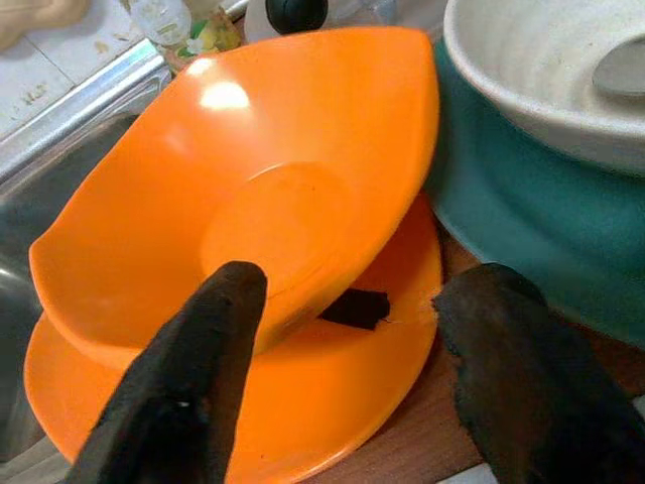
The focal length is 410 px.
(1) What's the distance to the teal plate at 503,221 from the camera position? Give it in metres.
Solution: about 0.145 metres
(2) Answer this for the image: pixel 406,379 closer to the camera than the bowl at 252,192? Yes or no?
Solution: yes
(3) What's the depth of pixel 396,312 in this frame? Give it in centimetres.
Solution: about 16.0 centimetres
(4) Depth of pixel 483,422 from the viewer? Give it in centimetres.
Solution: about 7.8 centimetres
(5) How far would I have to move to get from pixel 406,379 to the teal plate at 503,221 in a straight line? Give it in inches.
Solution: about 2.6 inches
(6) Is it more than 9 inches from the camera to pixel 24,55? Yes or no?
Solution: yes
